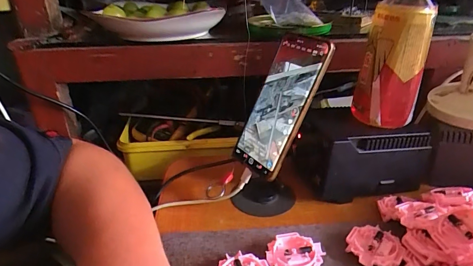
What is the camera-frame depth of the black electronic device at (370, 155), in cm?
45.7
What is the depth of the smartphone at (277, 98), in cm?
39.3
